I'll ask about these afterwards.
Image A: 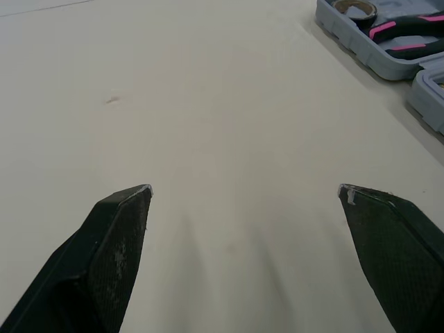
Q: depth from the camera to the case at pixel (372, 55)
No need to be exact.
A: 8in
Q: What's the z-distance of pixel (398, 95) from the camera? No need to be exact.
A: 8in
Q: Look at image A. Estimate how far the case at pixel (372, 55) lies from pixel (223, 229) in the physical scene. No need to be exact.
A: 7in
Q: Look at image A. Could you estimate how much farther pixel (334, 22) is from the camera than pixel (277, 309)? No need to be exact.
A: 4in
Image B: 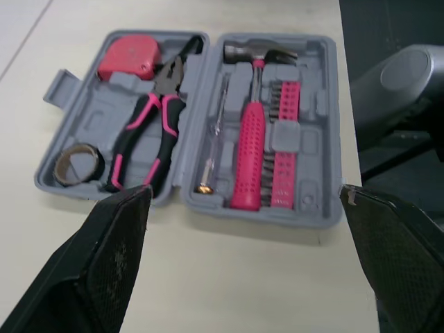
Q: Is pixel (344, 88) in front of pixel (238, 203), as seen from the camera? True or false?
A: false
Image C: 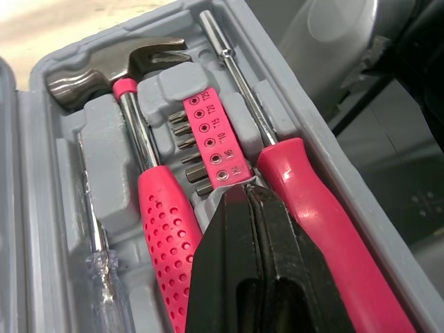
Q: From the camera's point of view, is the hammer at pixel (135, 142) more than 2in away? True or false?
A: true
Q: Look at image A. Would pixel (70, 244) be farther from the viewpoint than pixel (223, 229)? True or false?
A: false
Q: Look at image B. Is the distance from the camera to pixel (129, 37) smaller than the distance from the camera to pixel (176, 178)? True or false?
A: false
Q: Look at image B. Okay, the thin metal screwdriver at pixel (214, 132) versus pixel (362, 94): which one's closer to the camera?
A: the thin metal screwdriver at pixel (214, 132)
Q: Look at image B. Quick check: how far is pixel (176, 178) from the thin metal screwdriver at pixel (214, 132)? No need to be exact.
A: 2in
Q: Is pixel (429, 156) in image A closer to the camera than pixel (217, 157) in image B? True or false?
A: true
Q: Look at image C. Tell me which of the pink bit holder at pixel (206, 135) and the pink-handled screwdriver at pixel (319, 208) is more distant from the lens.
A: the pink bit holder
